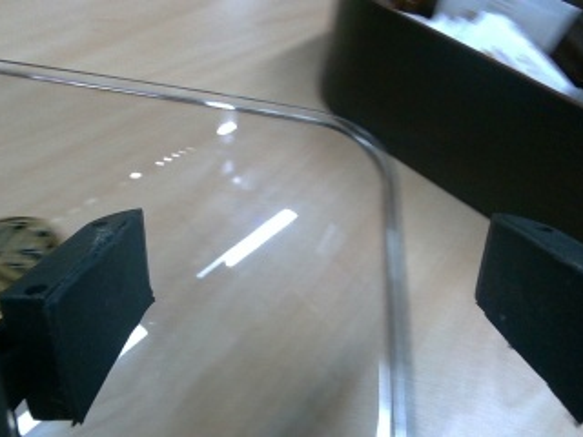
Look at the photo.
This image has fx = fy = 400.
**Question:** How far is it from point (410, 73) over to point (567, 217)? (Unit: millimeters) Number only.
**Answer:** 85

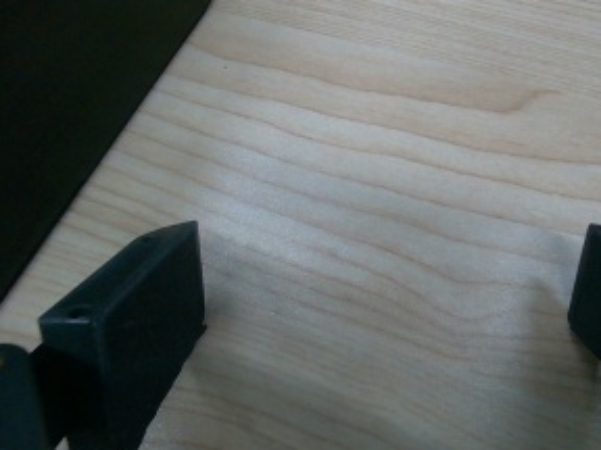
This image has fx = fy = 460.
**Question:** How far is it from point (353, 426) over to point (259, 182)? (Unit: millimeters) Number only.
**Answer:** 63

